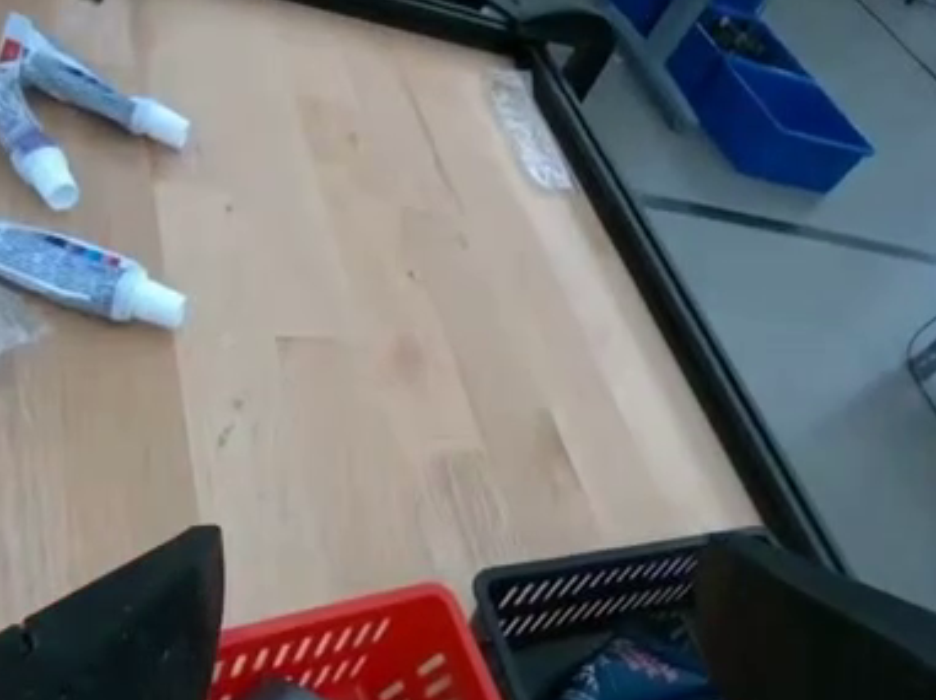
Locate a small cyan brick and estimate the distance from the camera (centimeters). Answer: This photo doesn't show any small cyan brick.
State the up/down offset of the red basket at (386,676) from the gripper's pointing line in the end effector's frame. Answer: down 11.9 cm
